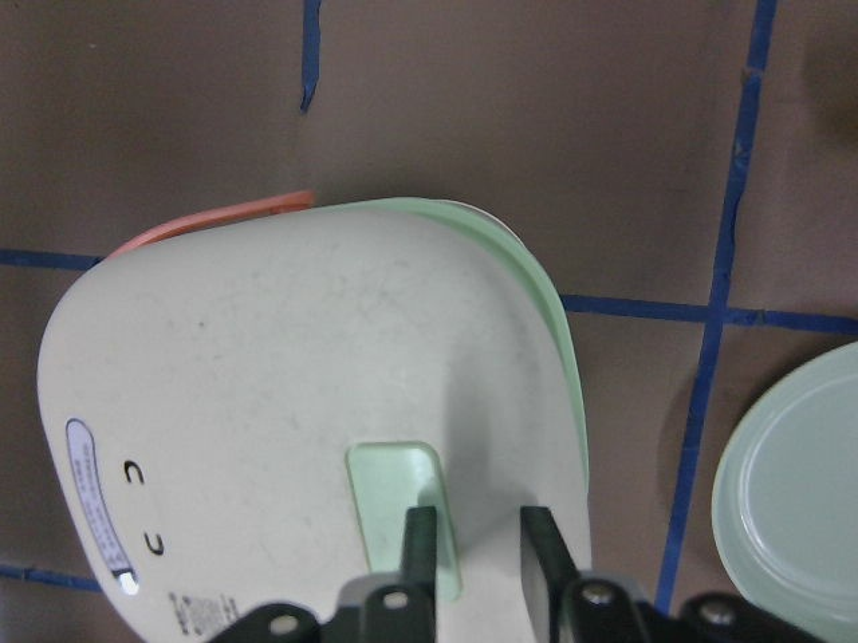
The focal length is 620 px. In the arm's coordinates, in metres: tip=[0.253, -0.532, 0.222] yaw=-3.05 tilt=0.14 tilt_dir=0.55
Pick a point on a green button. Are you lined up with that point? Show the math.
Green button: at (388, 496)
Spot straight below the gripper: (481, 524)
Error right in the picture ≈ -0.027 m
Error up in the picture ≈ 0.005 m
Picture right, in the arm's axes = (cos(yaw), sin(yaw)) = (cos(-3.05), sin(-3.05)) = (-0.996, -0.091)
Picture up, in the arm's axes = (-sin(yaw), cos(yaw)) = (0.091, -0.996)
Move = error right * picture right + error up * picture up = -0.027 * (-0.996, -0.091) + 0.005 * (0.091, -0.996) = (0.027, -0.003) m
Goal = tip + move = (0.253, -0.532) + (0.027, -0.003) = (0.280, -0.535) m
Length of the move = sqrt(0.027^2 + (-0.003)^2) = 0.027 m
Lined up (within 0.02 m)? 0.027 >= 0.02, so no
